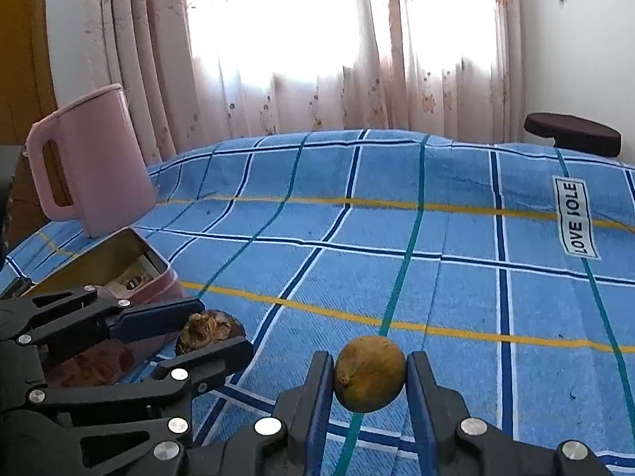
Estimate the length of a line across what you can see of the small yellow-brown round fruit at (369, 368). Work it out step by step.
Physical size ≈ 2.7 cm
Endpoints: (369, 335), (369, 412)
Apparent size = 412 − 335 = 77 px
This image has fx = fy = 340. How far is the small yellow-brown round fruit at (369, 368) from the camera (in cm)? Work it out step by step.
Distance = focal length × physical size / apparent size = 340 × 2.7 / 77 = 11.9 cm
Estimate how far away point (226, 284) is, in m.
0.26
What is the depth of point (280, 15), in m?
0.92
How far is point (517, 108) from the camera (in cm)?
193.9
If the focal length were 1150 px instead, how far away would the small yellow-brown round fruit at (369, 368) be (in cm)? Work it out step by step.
Distance = focal length × physical size / apparent size = 1150 × 2.7 / 77 = 40.3 cm
